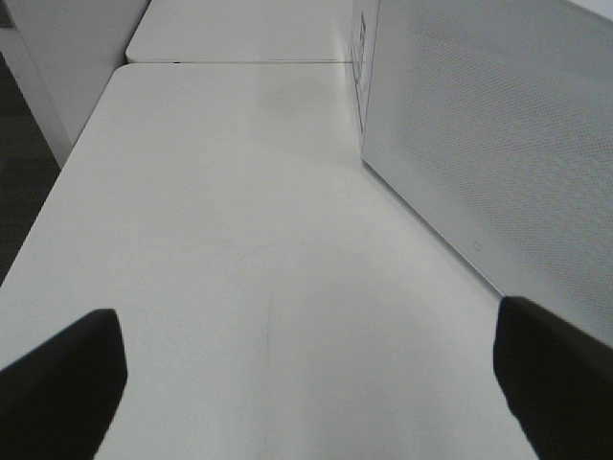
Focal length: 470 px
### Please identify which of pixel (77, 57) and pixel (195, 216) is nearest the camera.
pixel (195, 216)

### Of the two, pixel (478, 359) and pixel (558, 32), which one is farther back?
pixel (478, 359)

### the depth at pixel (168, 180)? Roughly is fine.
about 54 centimeters

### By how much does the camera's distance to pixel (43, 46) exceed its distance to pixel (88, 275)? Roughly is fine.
about 7 centimeters

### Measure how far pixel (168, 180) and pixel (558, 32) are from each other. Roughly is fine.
about 41 centimeters

